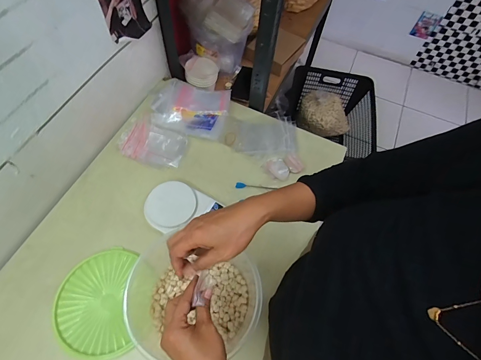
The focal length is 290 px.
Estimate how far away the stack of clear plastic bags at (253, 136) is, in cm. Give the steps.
Edge pixels: (220, 135), (297, 142)
Physical span ≈ 21.5 cm
Span in the image = sqrt((297 - 220)^2 + (142 - 135)^2) = 77 px
Depth = focal length * physical span / span in the image = 290 * 21.5 / 77 = 81.0 cm
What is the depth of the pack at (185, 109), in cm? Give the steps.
Edge pixels: (152, 102), (226, 118)
Physical span ≈ 21.7 cm
Span in the image = sqrt((226 - 152)^2 + (118 - 102)^2) = 76 px
Depth = focal length * physical span / span in the image = 290 * 21.7 / 76 = 82.8 cm
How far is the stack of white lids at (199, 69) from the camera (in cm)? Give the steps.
Edge pixels: (184, 71), (219, 71)
Physical span ≈ 10.9 cm
Span in the image = 219 - 184 = 35 px
Depth = focal length * physical span / span in the image = 290 * 10.9 / 35 = 90.3 cm
